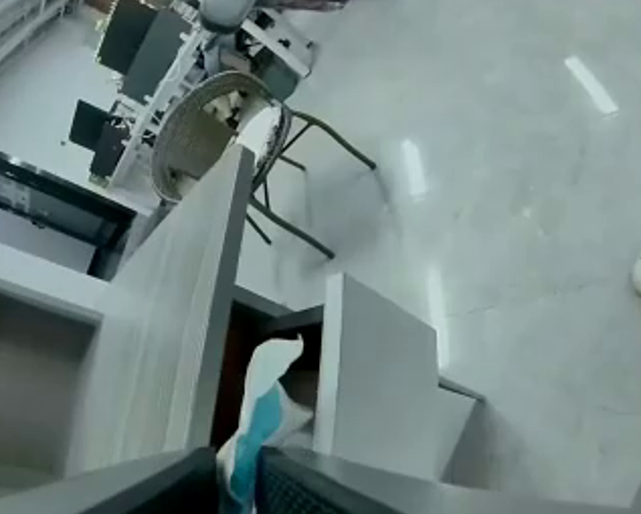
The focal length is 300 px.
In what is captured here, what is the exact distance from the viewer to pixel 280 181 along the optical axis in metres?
1.700

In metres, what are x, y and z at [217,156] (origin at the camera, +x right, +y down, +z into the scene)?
(-0.415, -0.431, 1.212)

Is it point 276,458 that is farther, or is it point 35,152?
point 35,152

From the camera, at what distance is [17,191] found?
7.636 feet

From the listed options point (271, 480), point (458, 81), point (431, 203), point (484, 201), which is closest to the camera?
point (271, 480)

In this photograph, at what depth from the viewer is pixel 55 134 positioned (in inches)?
99.95

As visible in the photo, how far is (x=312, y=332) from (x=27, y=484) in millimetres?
418

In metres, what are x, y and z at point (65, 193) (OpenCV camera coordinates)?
(-2.734, -0.807, 2.609)

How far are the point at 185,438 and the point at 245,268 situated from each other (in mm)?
1517

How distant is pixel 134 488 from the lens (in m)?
0.056

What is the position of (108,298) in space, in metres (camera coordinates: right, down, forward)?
(-0.319, 0.058, 0.385)

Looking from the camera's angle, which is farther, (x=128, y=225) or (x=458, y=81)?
(x=128, y=225)

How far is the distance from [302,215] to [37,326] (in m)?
1.185

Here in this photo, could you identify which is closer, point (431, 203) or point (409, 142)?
point (431, 203)

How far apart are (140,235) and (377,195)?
2.950 metres

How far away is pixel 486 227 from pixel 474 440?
55.6 centimetres

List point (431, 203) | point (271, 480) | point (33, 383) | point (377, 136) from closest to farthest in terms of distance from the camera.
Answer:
point (271, 480) < point (33, 383) < point (431, 203) < point (377, 136)

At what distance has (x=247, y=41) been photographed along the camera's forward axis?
2289 millimetres

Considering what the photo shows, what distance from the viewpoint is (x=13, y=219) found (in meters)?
2.413

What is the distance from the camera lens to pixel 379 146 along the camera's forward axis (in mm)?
1285

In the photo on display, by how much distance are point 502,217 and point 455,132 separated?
1.263 ft

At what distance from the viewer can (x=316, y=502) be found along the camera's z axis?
0.227ft

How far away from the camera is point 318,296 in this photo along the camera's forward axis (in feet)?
3.796
